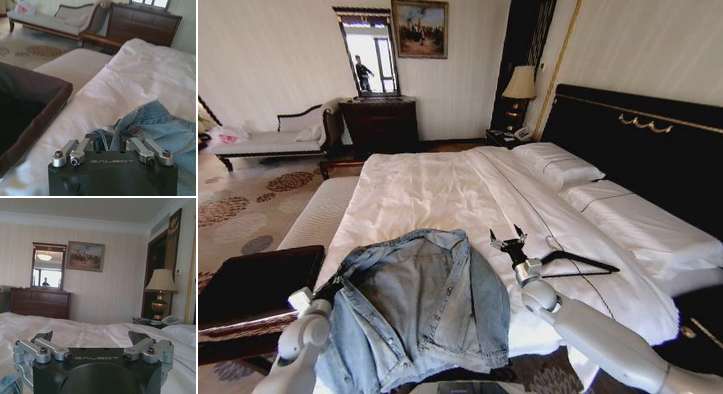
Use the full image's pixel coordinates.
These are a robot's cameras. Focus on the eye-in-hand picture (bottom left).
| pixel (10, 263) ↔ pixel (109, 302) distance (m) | 2.4 |
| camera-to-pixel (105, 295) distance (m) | 3.6 |
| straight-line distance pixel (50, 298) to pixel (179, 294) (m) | 2.2 |
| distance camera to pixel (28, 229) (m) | 3.4 |
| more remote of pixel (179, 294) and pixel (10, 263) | pixel (10, 263) |
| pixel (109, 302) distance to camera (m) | 3.6 |
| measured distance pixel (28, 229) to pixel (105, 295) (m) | 2.3 |
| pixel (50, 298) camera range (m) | 3.0 |
